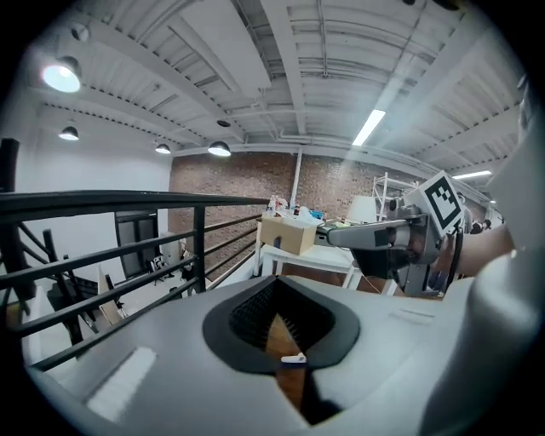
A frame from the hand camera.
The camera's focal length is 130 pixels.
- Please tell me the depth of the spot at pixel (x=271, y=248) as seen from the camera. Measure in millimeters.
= 661
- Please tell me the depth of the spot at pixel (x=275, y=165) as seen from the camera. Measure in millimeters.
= 3609
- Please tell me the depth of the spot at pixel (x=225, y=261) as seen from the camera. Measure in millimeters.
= 1099
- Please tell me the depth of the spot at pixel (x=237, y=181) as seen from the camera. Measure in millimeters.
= 3968
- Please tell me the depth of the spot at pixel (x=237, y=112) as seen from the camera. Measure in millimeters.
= 2590
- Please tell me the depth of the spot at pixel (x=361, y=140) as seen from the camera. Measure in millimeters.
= 1967
